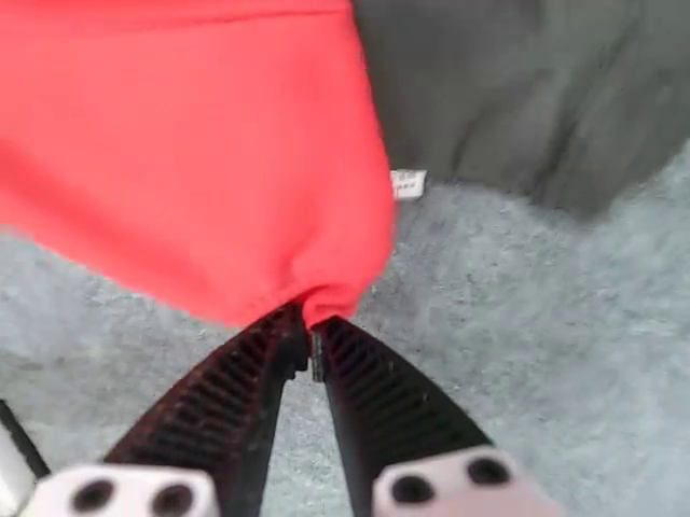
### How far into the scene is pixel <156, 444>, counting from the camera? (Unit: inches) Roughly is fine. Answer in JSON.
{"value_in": 3}

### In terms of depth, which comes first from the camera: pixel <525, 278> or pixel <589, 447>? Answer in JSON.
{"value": "pixel <525, 278>"}

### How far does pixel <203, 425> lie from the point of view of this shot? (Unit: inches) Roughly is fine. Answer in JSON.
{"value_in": 3}

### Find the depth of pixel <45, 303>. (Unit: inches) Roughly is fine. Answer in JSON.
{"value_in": 8}

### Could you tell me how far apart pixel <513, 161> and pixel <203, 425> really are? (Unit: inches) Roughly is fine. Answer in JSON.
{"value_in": 5}

